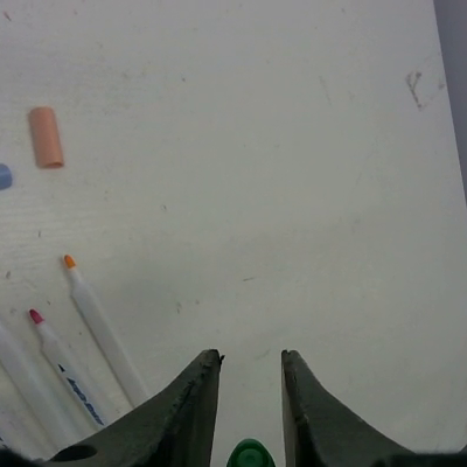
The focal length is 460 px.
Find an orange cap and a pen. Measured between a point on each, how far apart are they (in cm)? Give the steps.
Orange cap: pixel (48, 154), depth ≈ 24.1 cm
Pen: pixel (134, 384), depth ≈ 27.3 cm
Gap in the image plane ≈ 13.5 cm
Depth gap = 27.3 − 24.1 = 3.2 cm
Straight-line distance = √(gap in the image plane² + depth gap²) = √(13.5² + 3.2²) = 13.9 cm
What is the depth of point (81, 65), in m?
0.264
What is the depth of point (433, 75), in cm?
56.9
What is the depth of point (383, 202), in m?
0.472
